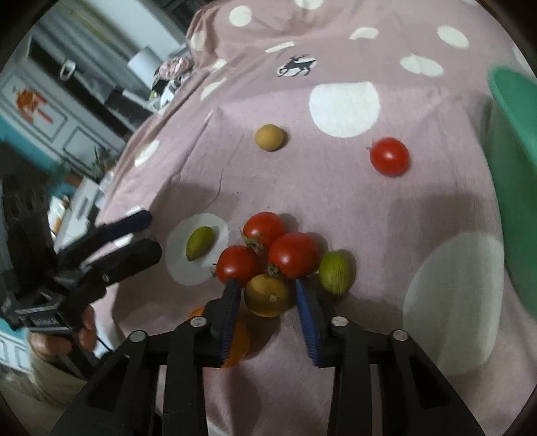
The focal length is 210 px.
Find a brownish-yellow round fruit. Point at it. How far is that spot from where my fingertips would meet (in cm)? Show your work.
Where the fingertips would meet: pixel (268, 286), depth ≈ 12.9 cm
Brownish-yellow round fruit: pixel (267, 297), depth ≈ 10.8 cm
Forward = object depth − fingertip depth = 10.8 − 12.9 = -2.1 cm
Right of the fingertips ≈ -0.1 cm
Down from the fingertips ≈ 0.0 cm
Distance = √(forward² + right² + down²) = √((-2.1)² + (-0.1)² + 0.0²) = 2.1 cm
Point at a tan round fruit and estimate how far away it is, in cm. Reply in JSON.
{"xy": [269, 138], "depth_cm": 17.9}
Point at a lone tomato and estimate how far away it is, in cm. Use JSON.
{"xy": [390, 157], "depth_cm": 11.5}
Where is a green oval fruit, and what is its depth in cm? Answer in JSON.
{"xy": [336, 272], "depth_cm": 10.7}
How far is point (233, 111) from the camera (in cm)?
22.0
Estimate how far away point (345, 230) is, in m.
0.128
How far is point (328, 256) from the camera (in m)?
0.114
